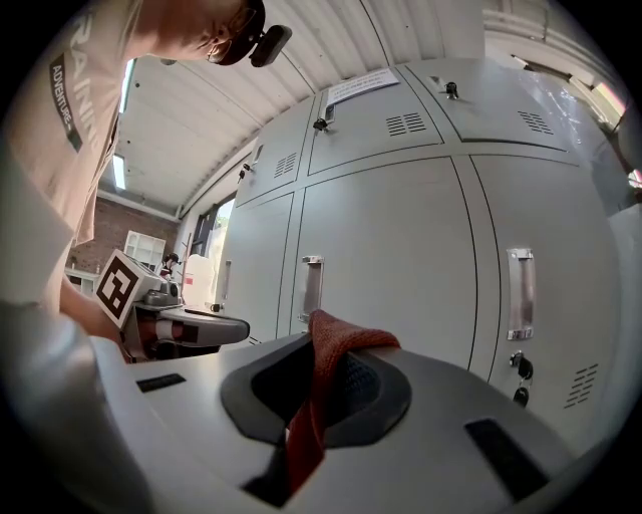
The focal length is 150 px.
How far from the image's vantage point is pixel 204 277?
1.194m

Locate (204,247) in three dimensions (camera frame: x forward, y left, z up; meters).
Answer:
(2.459, 2.262, 0.190)

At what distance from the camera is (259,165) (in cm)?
43.8

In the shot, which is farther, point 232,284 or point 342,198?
point 232,284

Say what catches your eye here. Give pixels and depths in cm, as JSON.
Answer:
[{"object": "upright handle", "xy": [311, 287], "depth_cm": 23.9}, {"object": "red cloth", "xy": [328, 345], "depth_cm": 8.4}]

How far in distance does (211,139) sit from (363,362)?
260.8cm

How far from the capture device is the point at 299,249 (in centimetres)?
26.8

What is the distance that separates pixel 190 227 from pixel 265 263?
12.598 feet

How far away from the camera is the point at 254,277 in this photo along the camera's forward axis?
31.9 centimetres

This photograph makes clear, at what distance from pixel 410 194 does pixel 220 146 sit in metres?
2.541

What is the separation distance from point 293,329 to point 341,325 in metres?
0.169

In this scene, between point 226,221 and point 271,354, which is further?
point 226,221

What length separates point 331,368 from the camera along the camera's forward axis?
0.258 feet

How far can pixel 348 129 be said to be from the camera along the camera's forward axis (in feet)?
0.902

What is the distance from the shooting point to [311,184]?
28.9cm

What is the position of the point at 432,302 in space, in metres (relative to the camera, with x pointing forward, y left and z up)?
(0.152, -0.130, -0.053)

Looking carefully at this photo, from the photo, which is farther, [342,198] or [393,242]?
[342,198]

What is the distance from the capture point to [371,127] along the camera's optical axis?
244 mm
